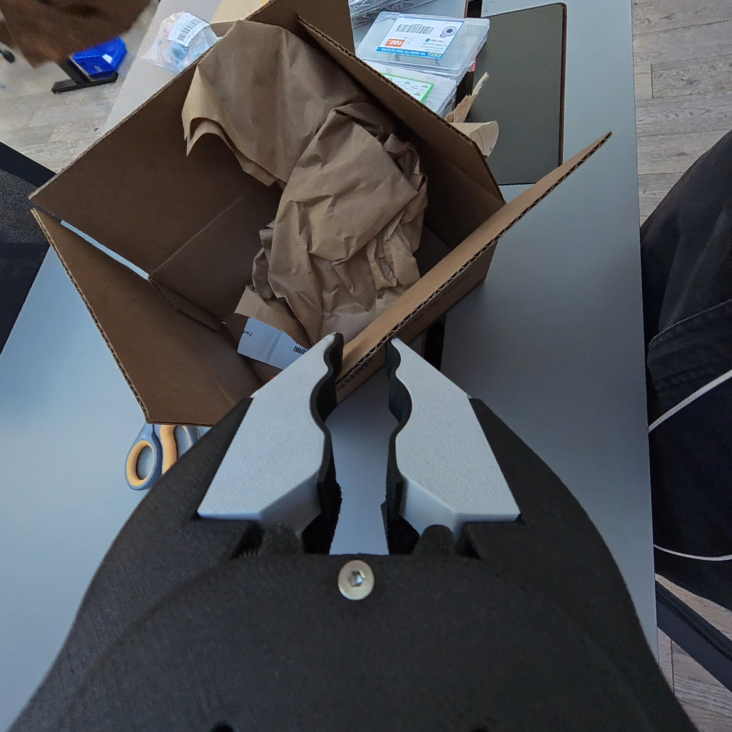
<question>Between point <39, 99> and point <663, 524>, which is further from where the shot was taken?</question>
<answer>Point <39, 99>.</answer>
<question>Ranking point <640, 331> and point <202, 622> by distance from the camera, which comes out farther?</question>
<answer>Point <640, 331>.</answer>
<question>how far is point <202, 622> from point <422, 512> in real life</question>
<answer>0.04m.</answer>
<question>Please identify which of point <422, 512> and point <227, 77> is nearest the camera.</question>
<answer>Point <422, 512>.</answer>
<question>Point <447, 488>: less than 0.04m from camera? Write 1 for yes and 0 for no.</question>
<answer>0</answer>
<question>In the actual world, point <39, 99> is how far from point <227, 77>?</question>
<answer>3.53m.</answer>
